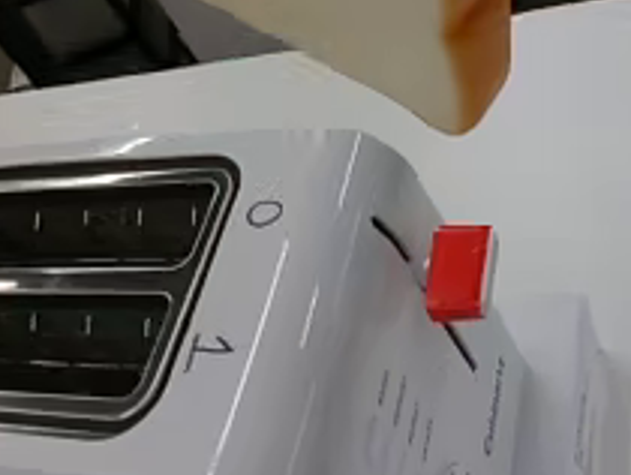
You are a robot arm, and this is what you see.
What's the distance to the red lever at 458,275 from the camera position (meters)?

0.307

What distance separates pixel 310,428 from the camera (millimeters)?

264

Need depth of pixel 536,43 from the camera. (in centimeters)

64.3

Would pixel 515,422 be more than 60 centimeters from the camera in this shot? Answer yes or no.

no

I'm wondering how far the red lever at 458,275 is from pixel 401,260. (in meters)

0.020

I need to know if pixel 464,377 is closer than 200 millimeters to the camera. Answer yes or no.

no

